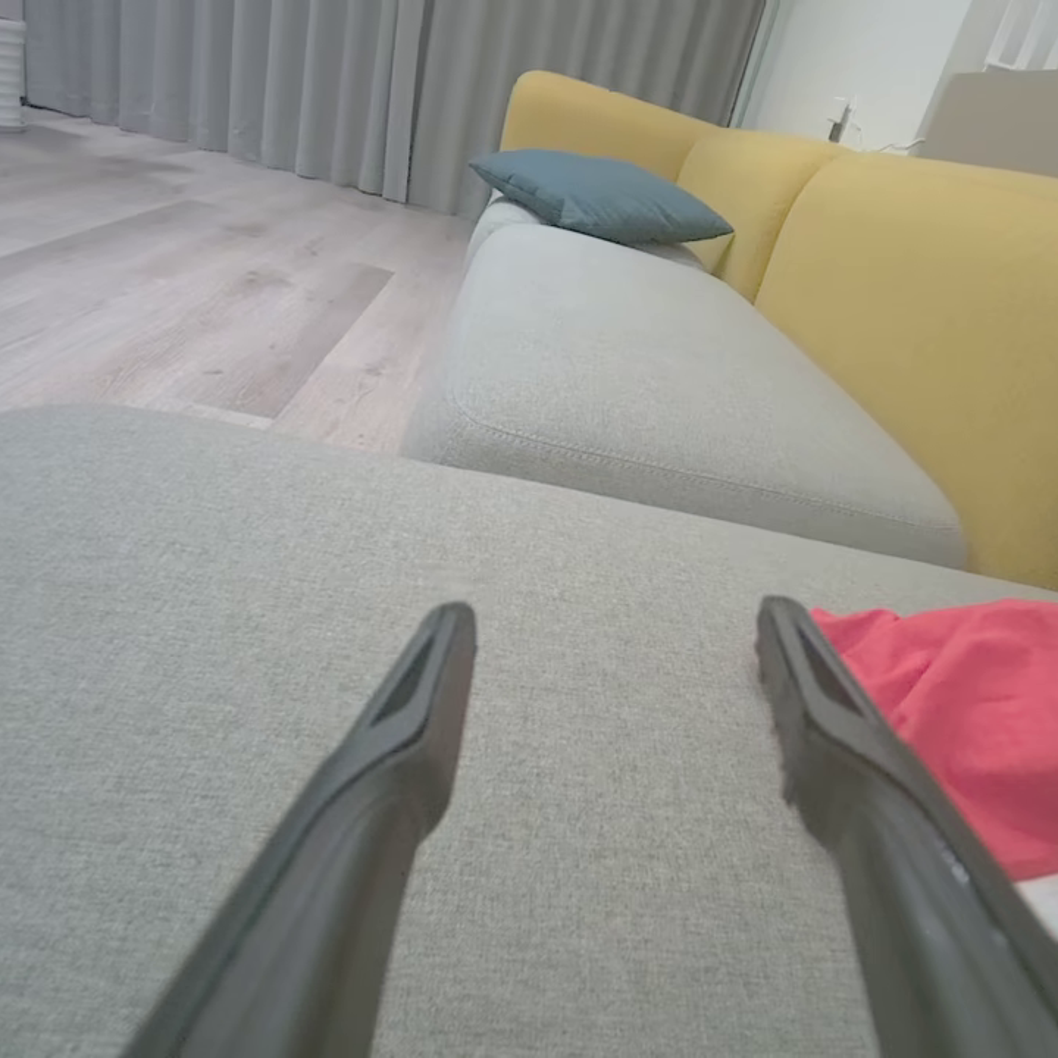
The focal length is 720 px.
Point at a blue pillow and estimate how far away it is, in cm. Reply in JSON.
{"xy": [594, 196], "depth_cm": 155.6}
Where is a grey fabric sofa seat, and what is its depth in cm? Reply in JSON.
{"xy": [620, 387], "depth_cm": 68.8}
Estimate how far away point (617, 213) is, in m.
1.559
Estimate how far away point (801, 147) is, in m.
1.653
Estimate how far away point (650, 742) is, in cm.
26.8
